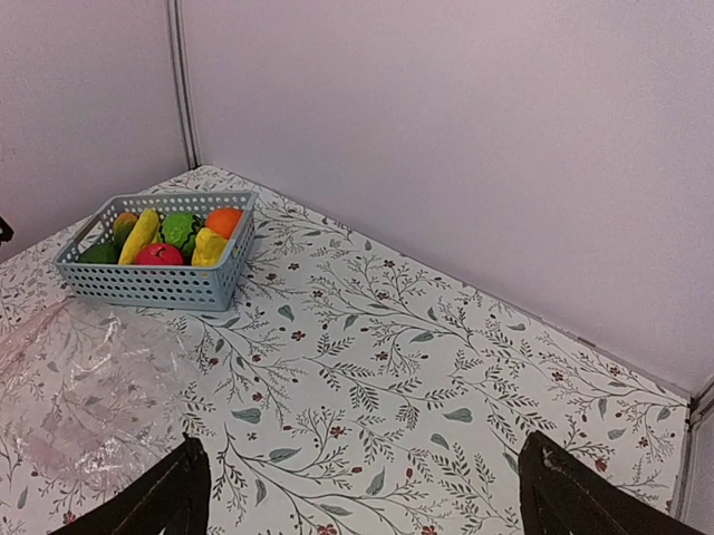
How far does the camera sit from the surface at column 432, row 151? 50.6 cm
So which is further, the surface at column 509, row 173 or the surface at column 388, row 109? the surface at column 388, row 109
Is the surface at column 473, row 353 less than 70 cm out from the lens? Write 1 for yes and 0 for no. 1
How far do you reckon the surface at column 658, row 106 is from the surface at column 388, row 109? 36.1 cm
What's the distance to the surface at column 229, row 129 from the camera position? 78.8 cm
Please report the distance between the lens and the surface at column 212, row 358. 43.1 cm
Length of the straight line joining the surface at column 473, row 353 and the surface at column 432, row 151? 27.7 cm
